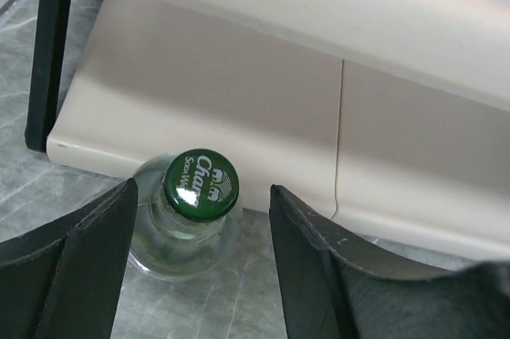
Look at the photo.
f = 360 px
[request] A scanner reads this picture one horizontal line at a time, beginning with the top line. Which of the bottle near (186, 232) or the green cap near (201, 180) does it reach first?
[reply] the green cap
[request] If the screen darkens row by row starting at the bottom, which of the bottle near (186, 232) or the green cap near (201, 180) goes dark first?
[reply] the bottle
